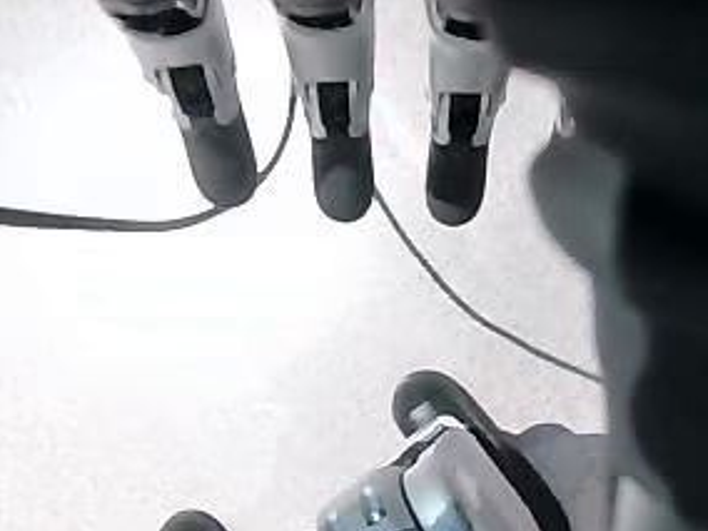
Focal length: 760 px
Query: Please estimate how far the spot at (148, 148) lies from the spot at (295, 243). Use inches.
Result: 5.5 in
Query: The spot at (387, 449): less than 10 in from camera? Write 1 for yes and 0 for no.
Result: 0
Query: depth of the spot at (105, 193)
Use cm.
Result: 65.5 cm
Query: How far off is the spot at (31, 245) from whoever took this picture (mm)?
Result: 669 mm
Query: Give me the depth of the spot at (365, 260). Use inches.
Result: 24.5 in
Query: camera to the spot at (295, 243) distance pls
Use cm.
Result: 63.4 cm
